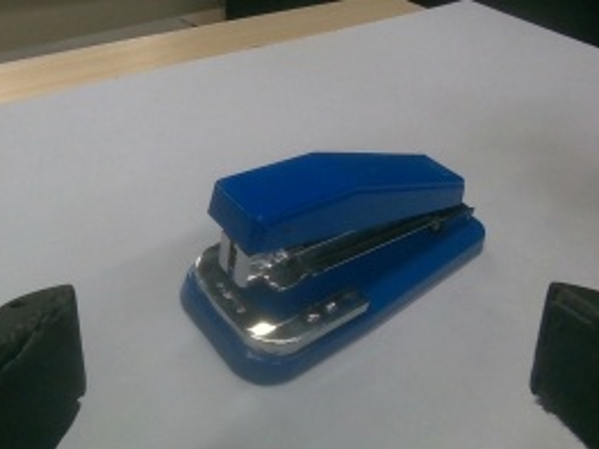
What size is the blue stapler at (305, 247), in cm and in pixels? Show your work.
Physical span ≈ 11.4 cm
Endpoints: (194, 319), (436, 164)
Span in the image = sqrt((436 - 194)^2 + (319 - 164)^2) = 287 px
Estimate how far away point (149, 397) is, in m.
0.16
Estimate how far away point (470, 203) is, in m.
0.25
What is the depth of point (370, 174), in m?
0.17
